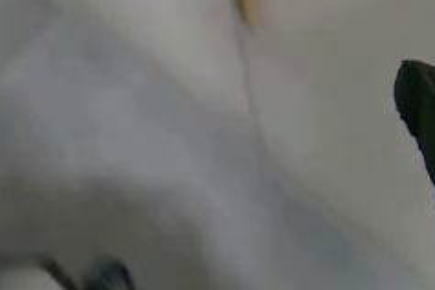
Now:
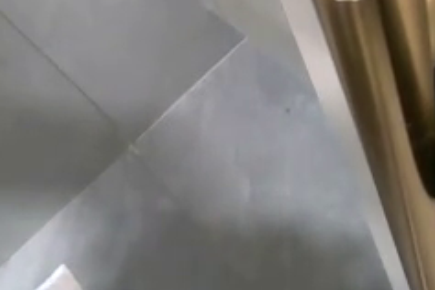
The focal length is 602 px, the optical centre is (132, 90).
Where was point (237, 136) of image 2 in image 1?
[63, 104]
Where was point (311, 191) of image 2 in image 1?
[127, 149]
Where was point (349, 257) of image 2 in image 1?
[159, 203]
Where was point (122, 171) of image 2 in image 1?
out of view
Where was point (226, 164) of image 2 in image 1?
[54, 130]
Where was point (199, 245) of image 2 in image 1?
[33, 205]
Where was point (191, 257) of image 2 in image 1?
[27, 217]
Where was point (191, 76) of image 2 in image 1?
[19, 49]
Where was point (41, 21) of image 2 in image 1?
out of view
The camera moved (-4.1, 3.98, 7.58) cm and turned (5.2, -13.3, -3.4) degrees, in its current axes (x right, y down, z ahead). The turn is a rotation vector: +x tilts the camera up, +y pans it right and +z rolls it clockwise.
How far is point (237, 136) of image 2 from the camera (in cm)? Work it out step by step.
Match in image 1: (63, 104)
Lens distortion: small
Without the rotation = (63, 104) rotated by (-5.2, 13.3, 3.4) degrees = (201, 159)
Disparity in x = 201 - 237 = -36 px
Pixels from centre = 201 - 132 = 69 px
Depth = (focal length * move right - pixels from centre * move ahead) / disparity = (602 * (-4.1) - 69 * 7.58) / (-36) = (-2468.2 - 523.02) / (-36) = -2991.22 / (-36) = 83.1 cm
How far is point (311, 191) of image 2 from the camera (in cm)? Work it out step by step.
Match in image 1: (127, 149)
Lens distortion: small
Without the rotation = (127, 149) rotated by (-5.2, 13.3, 3.4) degrees = (265, 211)
Disparity in x = 265 - 311 = -46 px
Pixels from centre = 265 - 132 = 133 px
Depth = (focal length * move right - pixels from centre * move ahead) / disparity = (602 * (-4.1) - 133 * 7.58) / (-46) = (-2468.2 - 1008.14) / (-46) = -3476.34 / (-46) = 75.6 cm
